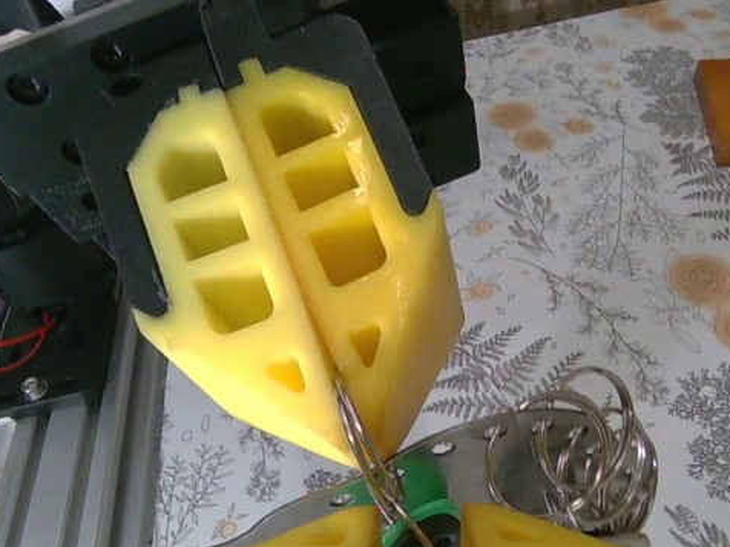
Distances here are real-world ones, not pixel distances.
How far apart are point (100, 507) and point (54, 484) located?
0.033 meters

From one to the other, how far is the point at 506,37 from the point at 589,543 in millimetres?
586

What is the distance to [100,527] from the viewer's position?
29.9cm

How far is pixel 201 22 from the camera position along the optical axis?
111 millimetres

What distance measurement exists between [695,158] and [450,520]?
40.2cm

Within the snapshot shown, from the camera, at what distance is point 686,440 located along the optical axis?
0.270 m

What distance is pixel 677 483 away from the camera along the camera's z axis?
0.257 metres

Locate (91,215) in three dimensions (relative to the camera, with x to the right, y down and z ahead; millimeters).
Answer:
(-60, -13, 136)

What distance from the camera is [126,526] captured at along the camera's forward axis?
0.983 feet

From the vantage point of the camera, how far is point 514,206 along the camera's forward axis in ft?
1.342

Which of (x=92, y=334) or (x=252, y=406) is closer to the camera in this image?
(x=252, y=406)

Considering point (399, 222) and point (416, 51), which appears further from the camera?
point (416, 51)

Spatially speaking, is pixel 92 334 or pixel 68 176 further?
pixel 92 334

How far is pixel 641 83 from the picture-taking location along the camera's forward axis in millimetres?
490

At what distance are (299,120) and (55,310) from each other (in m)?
0.343

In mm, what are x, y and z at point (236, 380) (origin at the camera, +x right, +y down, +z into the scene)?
(-19, 16, 90)

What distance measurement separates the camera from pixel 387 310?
0.298 ft

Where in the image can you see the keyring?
[361,426]
